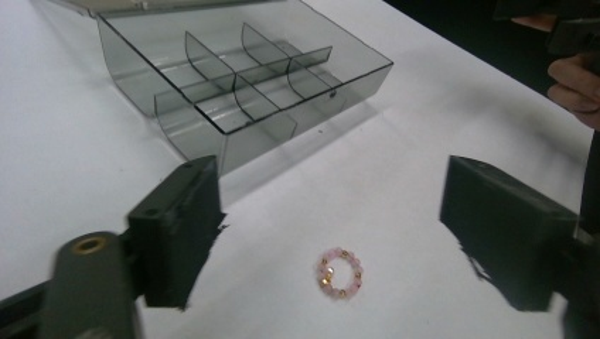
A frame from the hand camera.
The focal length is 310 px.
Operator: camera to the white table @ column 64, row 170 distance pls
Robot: Around 16.0cm.
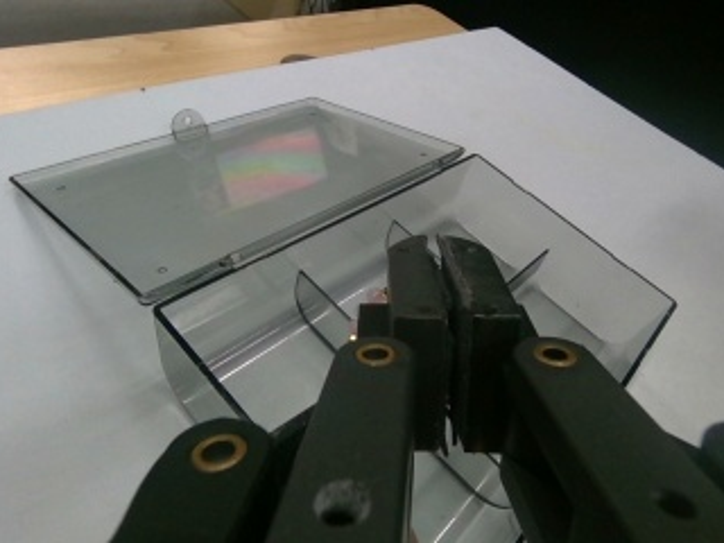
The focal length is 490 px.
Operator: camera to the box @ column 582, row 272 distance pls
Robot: Around 24.2cm.
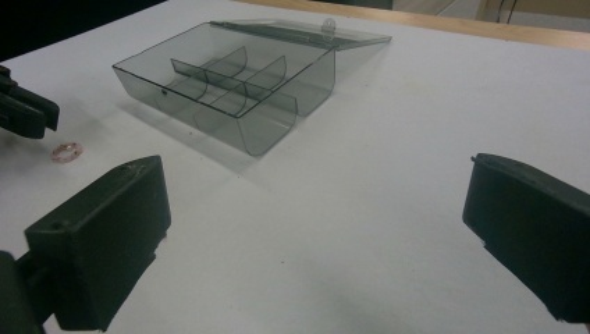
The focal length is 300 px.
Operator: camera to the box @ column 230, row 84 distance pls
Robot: Around 29.2cm.
